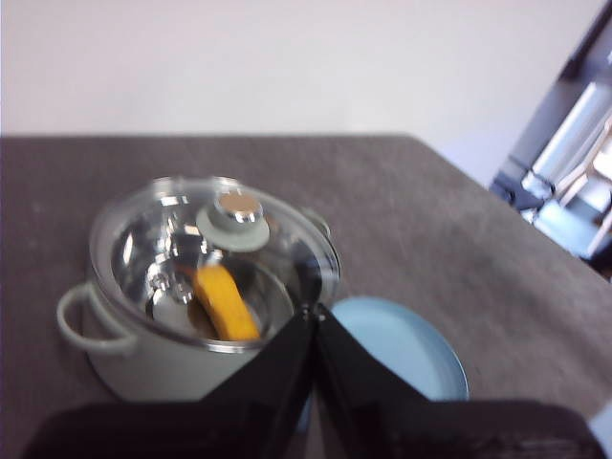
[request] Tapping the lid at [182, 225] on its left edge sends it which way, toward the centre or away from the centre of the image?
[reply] toward the centre
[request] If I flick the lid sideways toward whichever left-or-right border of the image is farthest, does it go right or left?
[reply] right
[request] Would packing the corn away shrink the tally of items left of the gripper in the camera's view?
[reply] yes
